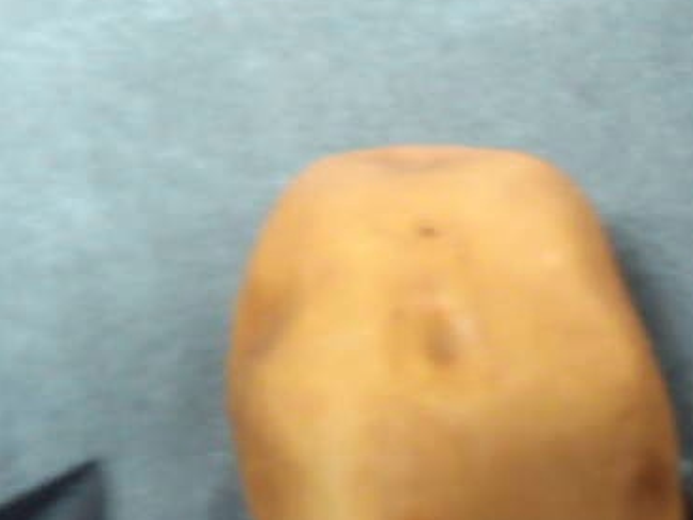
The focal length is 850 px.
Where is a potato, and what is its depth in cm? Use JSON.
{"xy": [452, 452], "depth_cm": 9.9}
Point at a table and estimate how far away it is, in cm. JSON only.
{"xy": [352, 17], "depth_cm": 18.6}
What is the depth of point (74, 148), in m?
0.185
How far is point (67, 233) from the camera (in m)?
0.180
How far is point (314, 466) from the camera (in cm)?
10.2
